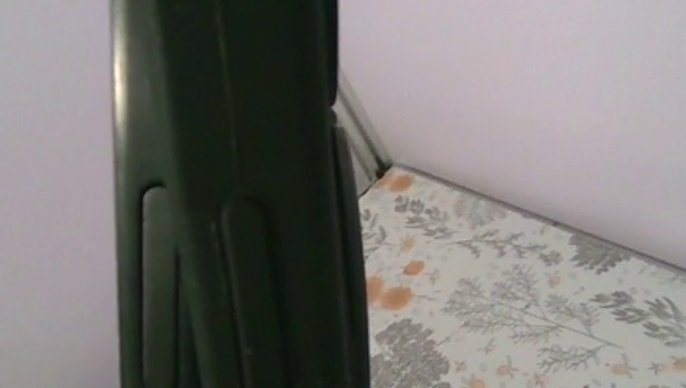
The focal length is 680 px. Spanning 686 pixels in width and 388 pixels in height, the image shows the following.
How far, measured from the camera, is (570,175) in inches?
22.44

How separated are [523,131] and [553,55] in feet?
0.342

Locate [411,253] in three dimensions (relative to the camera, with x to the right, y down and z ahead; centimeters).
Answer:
(6.9, 6.2, 69.1)

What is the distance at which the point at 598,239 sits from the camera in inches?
23.38

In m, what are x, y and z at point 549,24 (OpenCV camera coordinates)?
(0.137, -0.111, 0.464)

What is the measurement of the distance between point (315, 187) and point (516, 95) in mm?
527

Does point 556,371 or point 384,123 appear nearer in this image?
point 556,371

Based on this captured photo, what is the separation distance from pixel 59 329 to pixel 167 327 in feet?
2.360

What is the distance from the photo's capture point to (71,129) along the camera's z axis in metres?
0.656

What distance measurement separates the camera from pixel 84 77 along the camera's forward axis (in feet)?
2.135

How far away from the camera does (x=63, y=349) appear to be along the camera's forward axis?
70.7 cm

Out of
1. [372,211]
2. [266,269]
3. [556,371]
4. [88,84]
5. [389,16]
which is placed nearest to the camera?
[266,269]

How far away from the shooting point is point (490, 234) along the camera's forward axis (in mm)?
660

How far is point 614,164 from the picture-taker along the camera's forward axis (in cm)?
51.7

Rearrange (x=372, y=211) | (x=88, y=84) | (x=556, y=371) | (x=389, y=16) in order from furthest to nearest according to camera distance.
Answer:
(x=372, y=211) > (x=88, y=84) > (x=389, y=16) > (x=556, y=371)

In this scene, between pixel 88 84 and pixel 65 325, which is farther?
pixel 65 325

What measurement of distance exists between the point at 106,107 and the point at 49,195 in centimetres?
10.3

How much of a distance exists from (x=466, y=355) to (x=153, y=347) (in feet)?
1.770

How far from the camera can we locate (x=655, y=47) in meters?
0.410

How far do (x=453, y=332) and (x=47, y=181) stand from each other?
41.3cm

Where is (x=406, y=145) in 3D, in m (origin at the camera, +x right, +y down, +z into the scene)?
(0.072, -0.053, 0.779)

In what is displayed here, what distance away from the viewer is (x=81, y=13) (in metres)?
0.634

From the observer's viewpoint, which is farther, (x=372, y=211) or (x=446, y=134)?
(x=372, y=211)
